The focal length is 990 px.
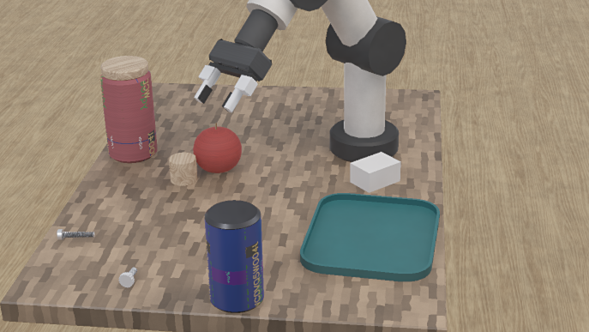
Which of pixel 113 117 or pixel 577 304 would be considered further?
pixel 577 304

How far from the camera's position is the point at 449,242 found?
2751mm

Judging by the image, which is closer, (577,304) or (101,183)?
(101,183)

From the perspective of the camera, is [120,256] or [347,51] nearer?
[120,256]

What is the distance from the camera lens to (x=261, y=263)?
3.830 ft

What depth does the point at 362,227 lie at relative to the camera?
1.348m

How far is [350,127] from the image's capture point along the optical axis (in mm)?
1534

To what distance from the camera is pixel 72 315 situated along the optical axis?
1200mm

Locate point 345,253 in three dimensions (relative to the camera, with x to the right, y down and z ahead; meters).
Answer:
(0.066, 0.114, 1.288)

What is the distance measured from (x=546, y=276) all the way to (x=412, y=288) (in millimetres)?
1469

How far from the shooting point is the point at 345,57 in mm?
1482

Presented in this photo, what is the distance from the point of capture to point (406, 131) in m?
1.633

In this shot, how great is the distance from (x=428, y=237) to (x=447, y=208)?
162.6cm

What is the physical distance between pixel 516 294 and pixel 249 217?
1534 mm

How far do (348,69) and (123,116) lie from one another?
34.8 cm

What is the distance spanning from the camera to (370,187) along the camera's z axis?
144.2 centimetres

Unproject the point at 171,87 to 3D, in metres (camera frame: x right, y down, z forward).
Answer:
(-0.229, -0.146, 1.829)
